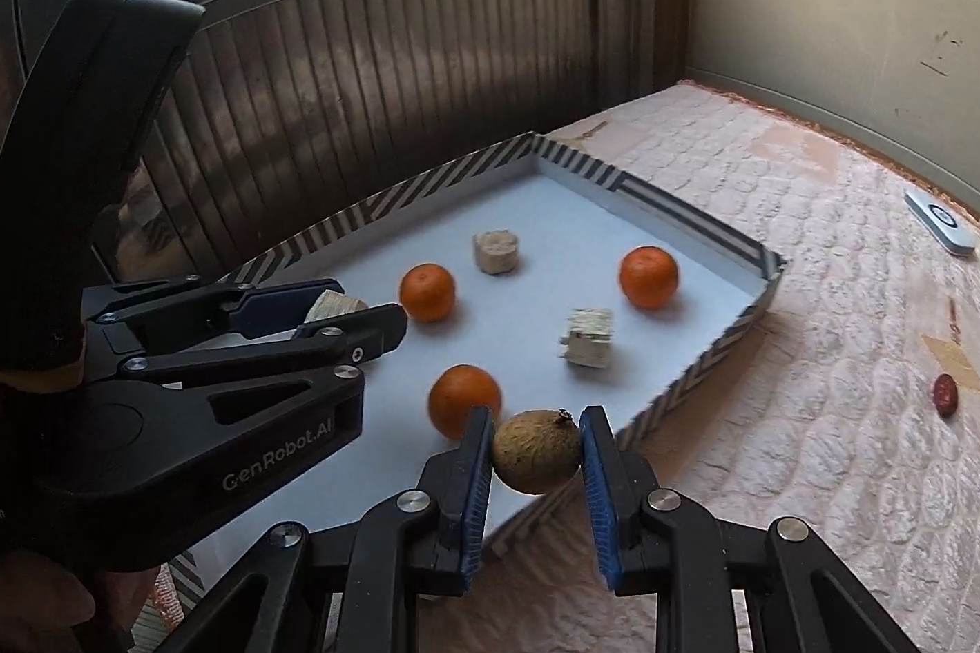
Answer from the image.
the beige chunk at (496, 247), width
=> Something like 0.026m.
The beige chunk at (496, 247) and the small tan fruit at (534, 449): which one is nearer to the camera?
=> Should be the small tan fruit.
